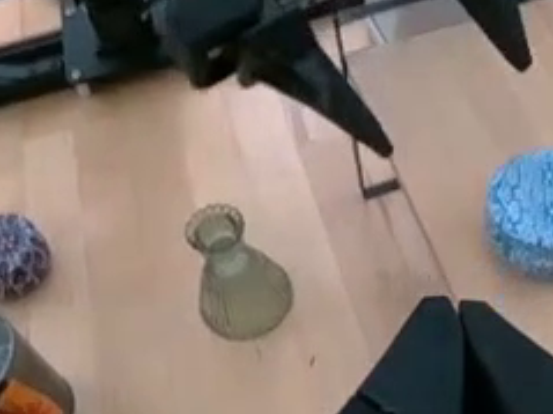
1. In this image, is the surface at (341, 172) over 100cm away from the camera?
Nope.
2. I want the depth gap: how far behind the surface at (107, 355) is the surface at (269, 163)? Give it in cm.
9cm.
3. More than 38cm between the camera and the surface at (288, 281)?
Yep.
4. How far does the surface at (433, 10) lie from the point of view of this shot? Give it in cm.
50cm.
5. Depth of the surface at (493, 5) from the viewer? Give it in cm.
34cm.
